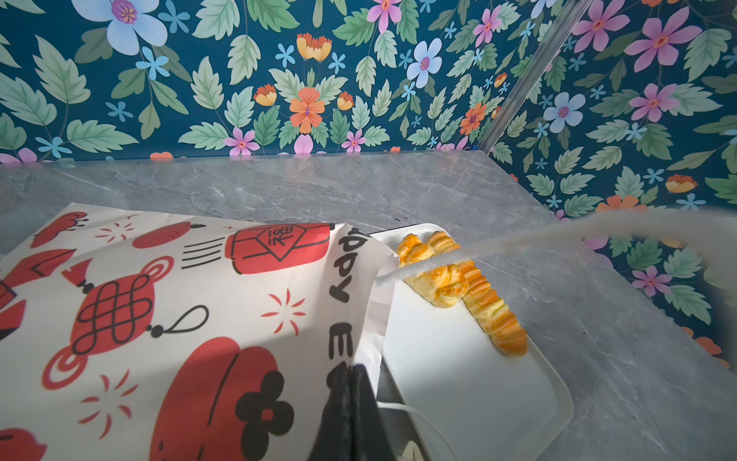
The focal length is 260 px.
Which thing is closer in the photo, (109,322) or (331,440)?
(331,440)

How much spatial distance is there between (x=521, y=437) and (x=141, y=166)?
2.022ft

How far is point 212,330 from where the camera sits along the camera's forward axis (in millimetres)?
133

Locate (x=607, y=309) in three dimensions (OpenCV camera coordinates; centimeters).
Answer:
(46.8, 13.0, 47.3)

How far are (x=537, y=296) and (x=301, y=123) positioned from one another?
53.1 cm

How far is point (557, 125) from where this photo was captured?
666 millimetres

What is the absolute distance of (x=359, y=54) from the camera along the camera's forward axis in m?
0.475

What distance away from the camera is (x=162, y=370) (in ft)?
0.407

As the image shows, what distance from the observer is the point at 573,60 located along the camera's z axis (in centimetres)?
61.7

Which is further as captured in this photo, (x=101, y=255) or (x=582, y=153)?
(x=582, y=153)

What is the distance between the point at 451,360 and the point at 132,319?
1.068ft

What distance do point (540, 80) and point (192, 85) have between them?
81.2 cm

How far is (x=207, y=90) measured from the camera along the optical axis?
40.9 centimetres

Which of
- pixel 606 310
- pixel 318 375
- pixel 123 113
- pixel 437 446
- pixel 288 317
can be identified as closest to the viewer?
pixel 318 375

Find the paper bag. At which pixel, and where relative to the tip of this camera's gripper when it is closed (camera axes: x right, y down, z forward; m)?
(159, 299), offset (-0.110, -0.016, 0.053)

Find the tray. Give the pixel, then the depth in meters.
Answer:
(458, 379), 0.314 meters

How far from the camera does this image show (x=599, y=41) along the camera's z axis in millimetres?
573

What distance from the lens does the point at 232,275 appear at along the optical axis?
15.2cm

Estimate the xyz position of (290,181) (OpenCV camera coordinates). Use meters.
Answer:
(-0.116, -0.089, 0.468)
